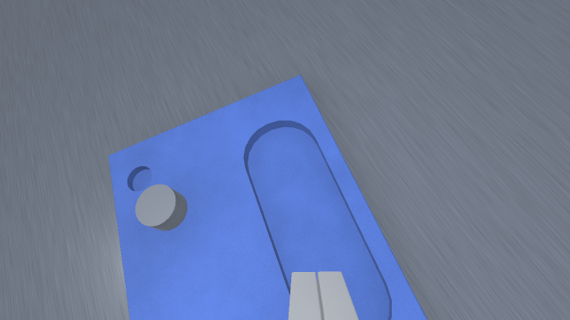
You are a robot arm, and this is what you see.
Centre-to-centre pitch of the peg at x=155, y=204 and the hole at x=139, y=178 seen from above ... 3.1cm
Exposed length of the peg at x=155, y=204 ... 1.4cm
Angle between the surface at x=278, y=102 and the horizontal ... 0°
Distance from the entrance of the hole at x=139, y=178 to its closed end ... 0.5cm
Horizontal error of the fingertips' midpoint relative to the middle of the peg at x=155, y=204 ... 9.6cm
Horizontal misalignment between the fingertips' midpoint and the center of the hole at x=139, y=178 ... 12.6cm
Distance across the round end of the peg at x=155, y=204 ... 2.3cm
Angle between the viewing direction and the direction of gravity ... 25°
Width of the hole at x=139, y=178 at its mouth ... 1.7cm
